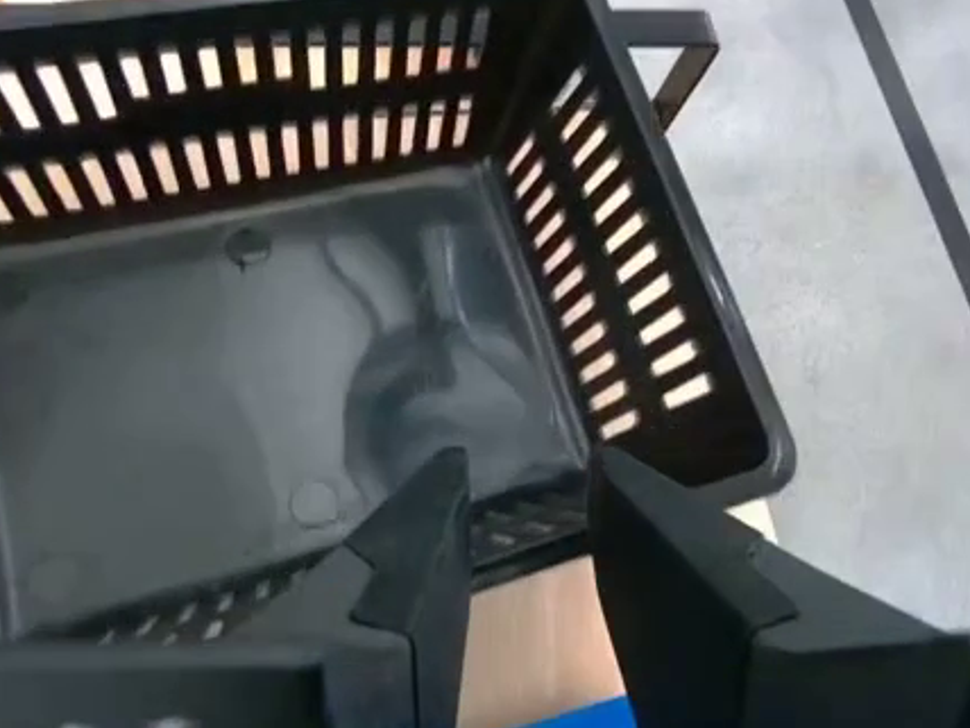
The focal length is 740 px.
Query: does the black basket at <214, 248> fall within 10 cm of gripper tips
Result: Nope
